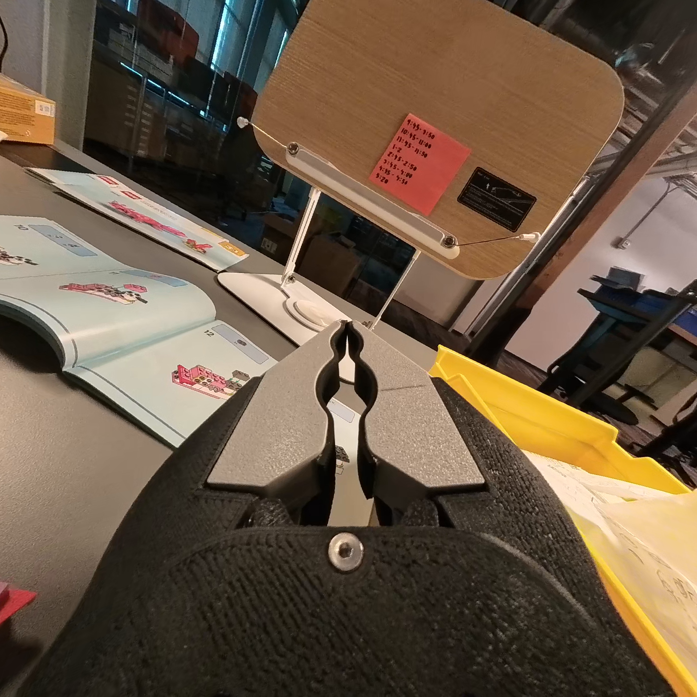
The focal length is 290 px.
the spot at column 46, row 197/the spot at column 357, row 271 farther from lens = spot at column 357, row 271
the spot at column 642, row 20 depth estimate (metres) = 2.13
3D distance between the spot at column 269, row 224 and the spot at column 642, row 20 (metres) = 3.22
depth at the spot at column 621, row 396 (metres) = 2.37
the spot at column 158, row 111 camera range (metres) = 3.02
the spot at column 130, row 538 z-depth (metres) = 0.06
